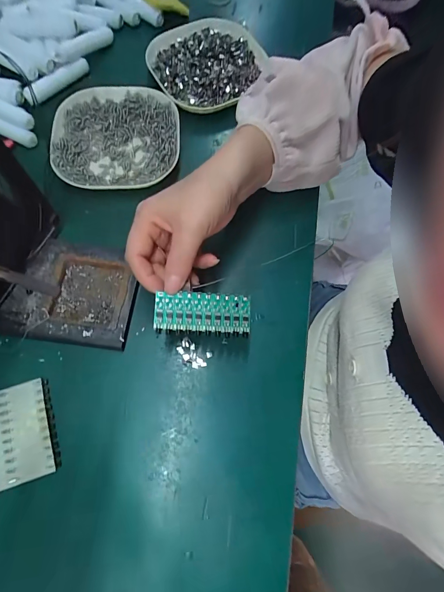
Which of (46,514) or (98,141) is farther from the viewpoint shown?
(98,141)

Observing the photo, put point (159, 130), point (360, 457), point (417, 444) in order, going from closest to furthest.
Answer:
point (417, 444) < point (360, 457) < point (159, 130)

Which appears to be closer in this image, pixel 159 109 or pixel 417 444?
pixel 417 444

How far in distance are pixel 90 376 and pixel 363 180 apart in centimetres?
71.3

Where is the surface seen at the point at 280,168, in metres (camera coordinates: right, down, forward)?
(0.057, -0.125, 0.313)

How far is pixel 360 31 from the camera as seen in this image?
31.9 centimetres

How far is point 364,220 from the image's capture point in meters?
0.70

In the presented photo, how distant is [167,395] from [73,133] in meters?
0.32

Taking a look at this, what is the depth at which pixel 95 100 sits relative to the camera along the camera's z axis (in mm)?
387

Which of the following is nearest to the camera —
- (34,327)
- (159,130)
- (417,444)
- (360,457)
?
(417,444)

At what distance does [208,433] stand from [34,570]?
0.607 feet

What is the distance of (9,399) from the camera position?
28.7 cm

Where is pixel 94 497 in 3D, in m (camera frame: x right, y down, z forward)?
(-0.123, 0.195, 0.308)

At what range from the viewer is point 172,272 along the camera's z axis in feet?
0.85

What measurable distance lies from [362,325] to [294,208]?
0.500ft

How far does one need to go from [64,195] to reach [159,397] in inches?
9.19

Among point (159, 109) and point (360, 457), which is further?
point (159, 109)

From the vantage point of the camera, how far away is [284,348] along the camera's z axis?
31.1 cm

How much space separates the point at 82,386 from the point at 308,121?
0.34 meters

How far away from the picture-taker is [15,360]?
1.004 feet

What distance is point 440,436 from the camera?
214 millimetres

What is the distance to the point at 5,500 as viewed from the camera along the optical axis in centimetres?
28.6

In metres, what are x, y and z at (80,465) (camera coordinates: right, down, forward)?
(-0.140, 0.167, 0.315)
